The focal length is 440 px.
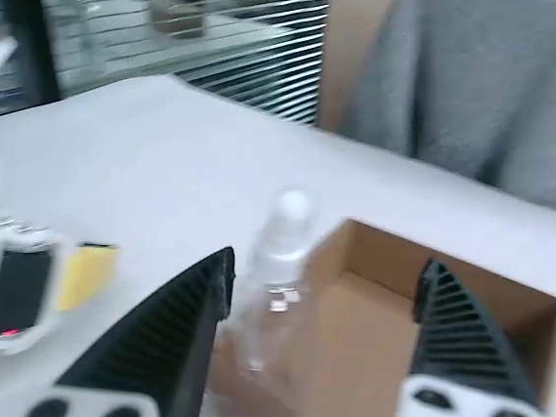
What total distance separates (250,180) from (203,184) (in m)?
0.054

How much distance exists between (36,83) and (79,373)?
2.488 feet

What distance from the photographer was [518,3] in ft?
1.307

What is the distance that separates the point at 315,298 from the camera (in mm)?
338

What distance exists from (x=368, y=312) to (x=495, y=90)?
0.268 m

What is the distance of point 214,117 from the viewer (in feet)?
2.219

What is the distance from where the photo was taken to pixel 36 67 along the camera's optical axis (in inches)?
27.52

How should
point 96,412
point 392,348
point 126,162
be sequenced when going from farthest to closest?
point 126,162, point 392,348, point 96,412

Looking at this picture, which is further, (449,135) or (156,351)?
(449,135)

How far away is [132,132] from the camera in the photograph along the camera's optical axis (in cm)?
62.4

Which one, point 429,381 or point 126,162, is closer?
point 429,381

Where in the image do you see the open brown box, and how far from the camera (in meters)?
[375,249], 0.345 meters

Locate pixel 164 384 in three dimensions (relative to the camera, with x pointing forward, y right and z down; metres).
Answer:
(0.082, -0.021, 0.032)

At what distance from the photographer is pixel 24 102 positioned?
714 mm

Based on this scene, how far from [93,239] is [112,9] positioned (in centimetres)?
53.7

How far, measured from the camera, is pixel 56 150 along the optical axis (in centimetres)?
56.4

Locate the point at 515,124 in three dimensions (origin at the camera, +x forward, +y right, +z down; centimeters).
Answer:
(44.1, 23.7, -8.4)

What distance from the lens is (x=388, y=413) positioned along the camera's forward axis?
0.867 ft
